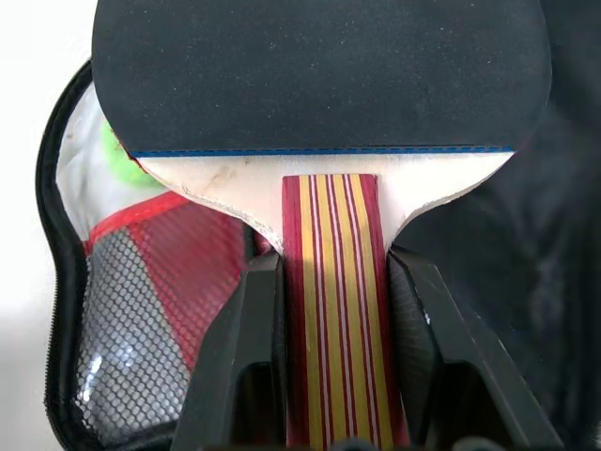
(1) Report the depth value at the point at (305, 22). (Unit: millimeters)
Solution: 108
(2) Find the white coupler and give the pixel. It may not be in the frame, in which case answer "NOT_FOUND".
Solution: NOT_FOUND
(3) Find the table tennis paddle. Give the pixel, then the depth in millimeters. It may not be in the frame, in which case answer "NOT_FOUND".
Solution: (319, 76), 105 mm
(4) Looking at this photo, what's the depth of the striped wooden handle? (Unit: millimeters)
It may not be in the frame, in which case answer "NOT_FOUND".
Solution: 81
